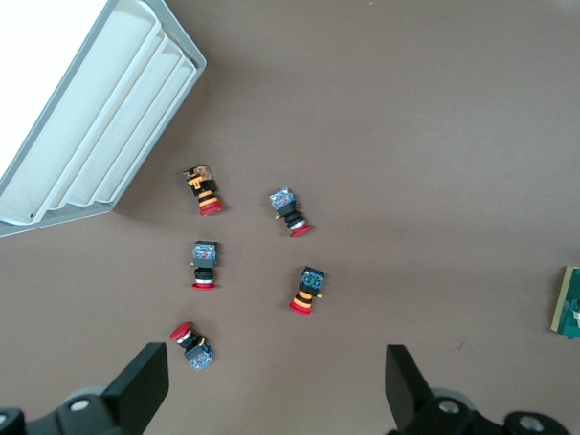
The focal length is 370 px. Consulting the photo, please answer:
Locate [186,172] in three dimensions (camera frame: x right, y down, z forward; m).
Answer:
(-0.167, -0.072, 0.604)

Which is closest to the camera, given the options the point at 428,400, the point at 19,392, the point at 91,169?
the point at 428,400

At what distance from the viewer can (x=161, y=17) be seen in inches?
15.26

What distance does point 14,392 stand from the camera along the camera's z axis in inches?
25.66

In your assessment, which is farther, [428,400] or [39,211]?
[39,211]

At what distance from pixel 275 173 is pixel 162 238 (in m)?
0.217

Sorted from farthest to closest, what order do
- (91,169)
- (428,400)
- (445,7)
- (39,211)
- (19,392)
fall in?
1. (19,392)
2. (445,7)
3. (91,169)
4. (39,211)
5. (428,400)

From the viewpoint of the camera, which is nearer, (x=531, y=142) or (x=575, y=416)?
(x=531, y=142)

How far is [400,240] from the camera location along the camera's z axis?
0.628 metres

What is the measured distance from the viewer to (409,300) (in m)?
0.642

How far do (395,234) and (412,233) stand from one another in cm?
2.8

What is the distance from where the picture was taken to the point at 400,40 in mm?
589

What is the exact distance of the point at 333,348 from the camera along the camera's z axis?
65.1 centimetres

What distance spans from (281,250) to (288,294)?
80mm

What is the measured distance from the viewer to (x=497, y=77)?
0.598m

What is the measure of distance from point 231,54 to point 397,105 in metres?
0.277

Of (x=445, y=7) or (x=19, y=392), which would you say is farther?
(x=19, y=392)

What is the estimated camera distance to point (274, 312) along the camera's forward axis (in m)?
0.641

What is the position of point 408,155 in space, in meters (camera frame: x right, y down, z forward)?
(0.196, -0.103, 0.611)

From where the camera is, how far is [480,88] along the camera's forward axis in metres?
0.600

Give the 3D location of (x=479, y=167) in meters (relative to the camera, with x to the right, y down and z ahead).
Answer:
(0.320, -0.084, 0.615)

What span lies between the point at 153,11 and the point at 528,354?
0.785 metres

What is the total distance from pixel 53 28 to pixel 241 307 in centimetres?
46.5
